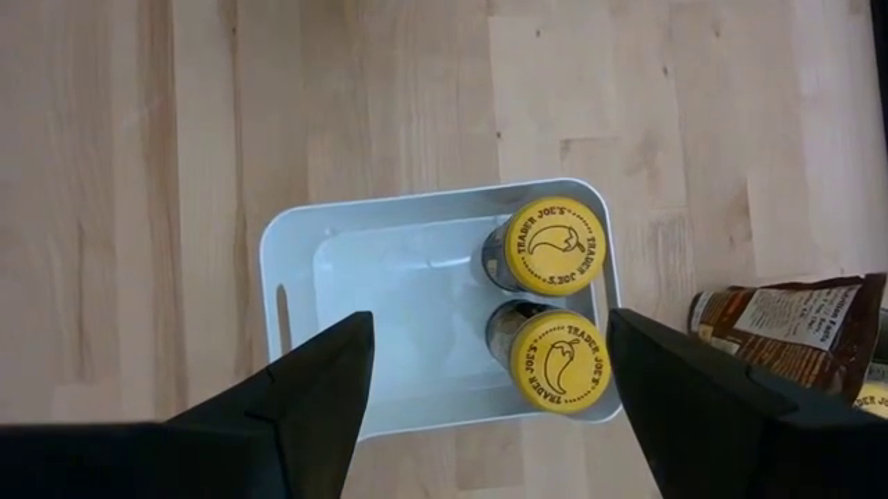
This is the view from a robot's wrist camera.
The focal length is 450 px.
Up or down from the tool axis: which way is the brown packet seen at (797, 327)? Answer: down
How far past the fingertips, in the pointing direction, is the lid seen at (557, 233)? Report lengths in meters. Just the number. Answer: 0.11
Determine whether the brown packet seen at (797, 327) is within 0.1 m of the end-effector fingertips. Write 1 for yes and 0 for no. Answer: 0
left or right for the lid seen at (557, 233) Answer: right
